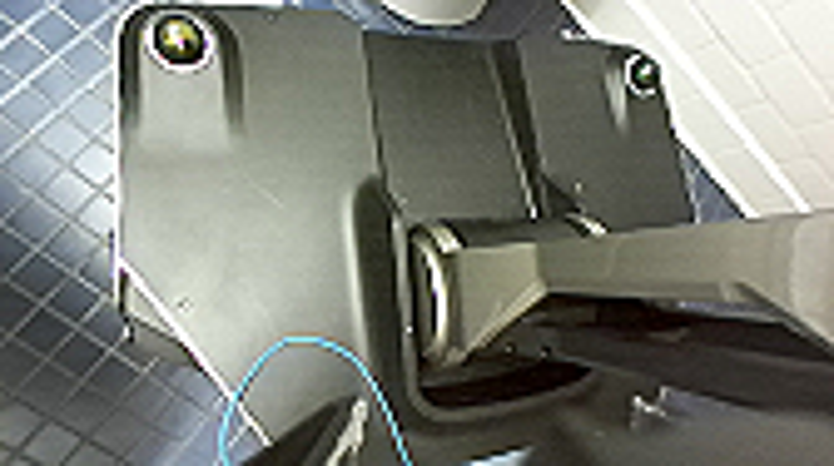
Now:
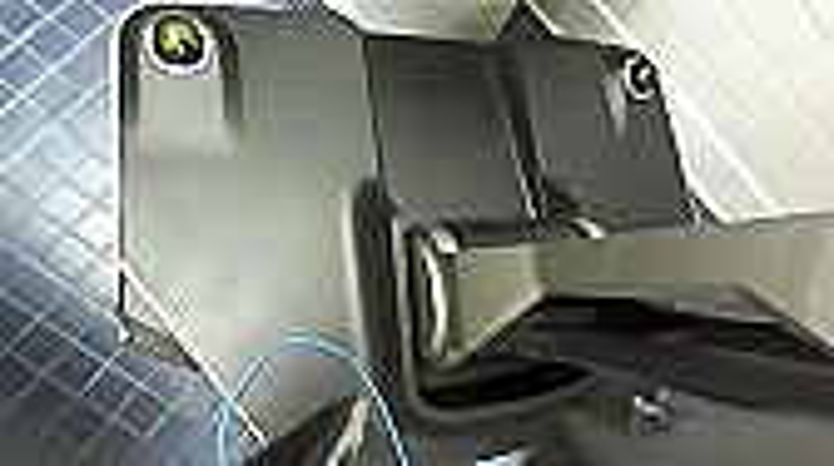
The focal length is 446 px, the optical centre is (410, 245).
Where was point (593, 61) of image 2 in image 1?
[594, 61]
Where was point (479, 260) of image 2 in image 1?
[479, 259]
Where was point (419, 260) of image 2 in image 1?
[419, 259]
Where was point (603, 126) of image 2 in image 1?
[603, 124]
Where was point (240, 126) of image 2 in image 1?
[241, 125]
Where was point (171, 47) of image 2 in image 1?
[171, 44]
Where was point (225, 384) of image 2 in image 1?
[227, 383]
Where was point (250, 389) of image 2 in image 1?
[250, 390]
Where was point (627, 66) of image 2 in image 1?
[628, 66]
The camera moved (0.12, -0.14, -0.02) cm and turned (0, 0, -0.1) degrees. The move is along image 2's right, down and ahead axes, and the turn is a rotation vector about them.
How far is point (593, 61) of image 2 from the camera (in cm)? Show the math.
Same point in image 1: (594, 61)
Lens distortion: small
With the camera's turn undone = (594, 61) rotated by (0, 0, 0.1) degrees = (594, 61)
Parallax in x = 594 − 593 = 1 px, too small to triangulate
Estimated depth ≈ 56.5 cm
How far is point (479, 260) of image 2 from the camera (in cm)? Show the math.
Same point in image 1: (479, 259)
Lens distortion: small
With the camera's turn undone = (479, 259) rotated by (0, 0, 0.1) degrees = (479, 259)
Parallax in y = 259 − 260 = -1 px, too small to triangulate
Estimated depth ≈ 31.0 cm
